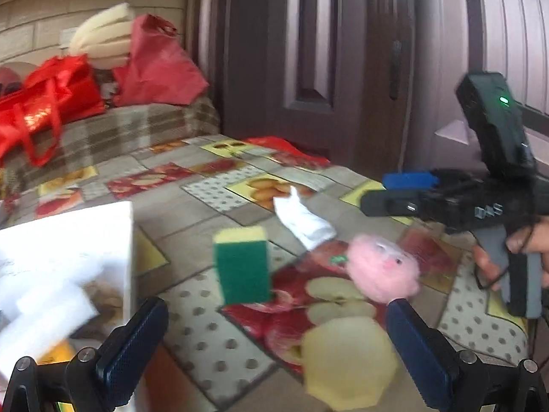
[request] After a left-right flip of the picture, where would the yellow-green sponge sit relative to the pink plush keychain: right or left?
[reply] right
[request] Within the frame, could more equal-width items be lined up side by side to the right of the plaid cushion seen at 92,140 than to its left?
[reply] yes
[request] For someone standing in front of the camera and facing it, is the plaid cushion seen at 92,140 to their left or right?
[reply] right
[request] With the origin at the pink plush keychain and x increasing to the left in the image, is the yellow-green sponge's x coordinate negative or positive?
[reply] positive
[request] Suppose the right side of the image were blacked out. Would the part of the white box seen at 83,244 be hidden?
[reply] no
